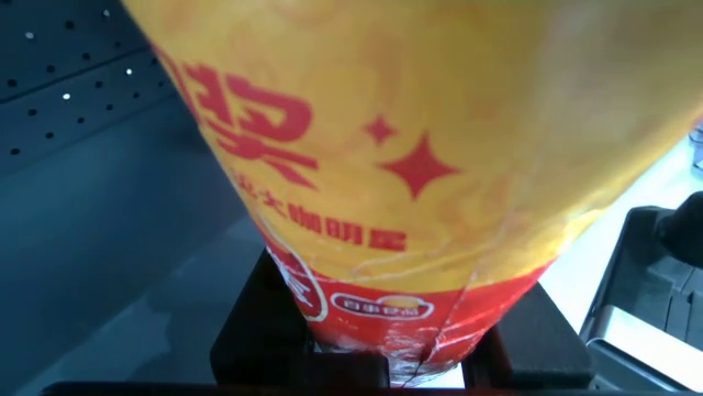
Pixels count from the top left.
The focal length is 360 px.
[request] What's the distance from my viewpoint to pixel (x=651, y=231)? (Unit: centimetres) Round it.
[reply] 41
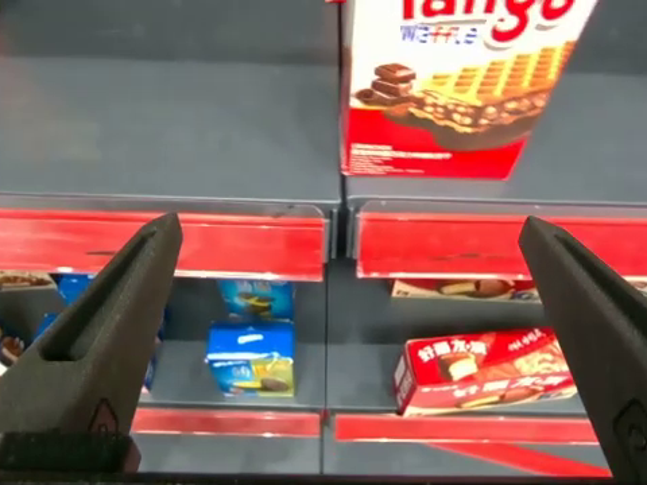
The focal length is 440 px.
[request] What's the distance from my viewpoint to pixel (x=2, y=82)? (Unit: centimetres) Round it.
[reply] 29
